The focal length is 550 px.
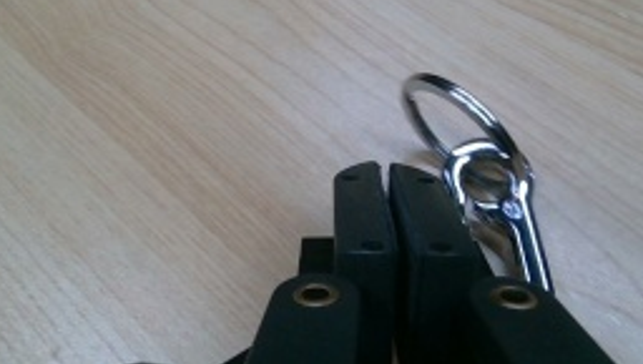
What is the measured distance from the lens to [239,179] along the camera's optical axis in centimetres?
12.4

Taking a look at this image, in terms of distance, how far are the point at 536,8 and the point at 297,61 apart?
62 mm

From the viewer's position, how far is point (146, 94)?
0.457ft

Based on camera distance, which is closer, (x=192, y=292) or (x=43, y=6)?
(x=192, y=292)

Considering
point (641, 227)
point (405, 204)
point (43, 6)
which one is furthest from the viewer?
point (43, 6)

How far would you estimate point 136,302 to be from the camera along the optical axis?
0.373ft

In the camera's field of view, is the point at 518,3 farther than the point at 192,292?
Yes

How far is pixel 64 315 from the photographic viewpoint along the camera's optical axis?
0.114 m

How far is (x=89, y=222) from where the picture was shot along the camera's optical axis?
124 mm

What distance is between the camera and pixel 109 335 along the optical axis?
0.111 metres

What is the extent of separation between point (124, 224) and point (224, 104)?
3.7 centimetres

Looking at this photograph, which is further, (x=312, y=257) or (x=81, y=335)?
(x=81, y=335)

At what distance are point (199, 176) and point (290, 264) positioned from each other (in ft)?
0.101

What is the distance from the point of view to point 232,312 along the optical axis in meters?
0.110

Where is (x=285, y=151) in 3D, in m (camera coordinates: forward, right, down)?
(0.126, -0.008, -0.007)

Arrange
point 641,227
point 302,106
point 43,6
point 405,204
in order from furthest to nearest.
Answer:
1. point 43,6
2. point 302,106
3. point 641,227
4. point 405,204

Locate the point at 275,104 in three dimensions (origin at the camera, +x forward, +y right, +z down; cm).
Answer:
(13.3, -1.1, -1.9)

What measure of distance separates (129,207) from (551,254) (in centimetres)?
9.1

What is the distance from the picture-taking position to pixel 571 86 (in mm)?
124

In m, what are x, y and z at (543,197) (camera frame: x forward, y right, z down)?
(0.108, 0.045, 0.003)

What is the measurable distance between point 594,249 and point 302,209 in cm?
6.0

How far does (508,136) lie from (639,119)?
0.100 ft

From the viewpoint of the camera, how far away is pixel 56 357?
0.110 metres
